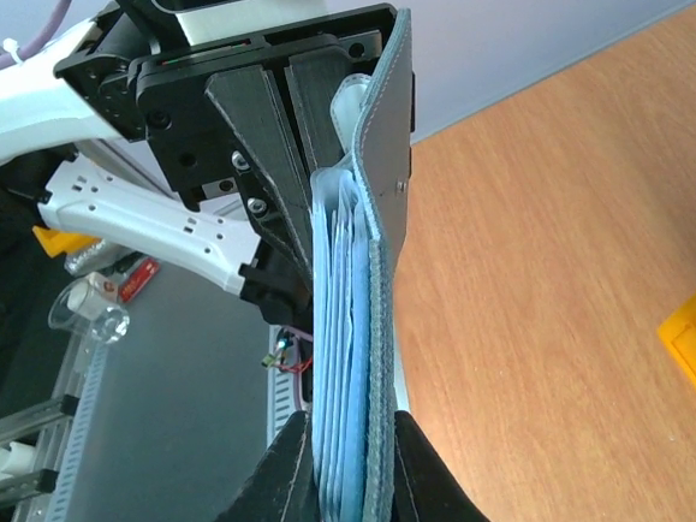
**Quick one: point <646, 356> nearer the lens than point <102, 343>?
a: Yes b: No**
a

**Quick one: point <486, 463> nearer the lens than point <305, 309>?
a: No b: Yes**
b

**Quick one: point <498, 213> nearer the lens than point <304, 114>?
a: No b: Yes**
a

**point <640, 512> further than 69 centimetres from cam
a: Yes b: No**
b

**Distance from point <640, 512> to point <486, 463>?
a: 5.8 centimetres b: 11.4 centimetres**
b

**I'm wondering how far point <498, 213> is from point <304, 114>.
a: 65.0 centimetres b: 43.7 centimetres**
b

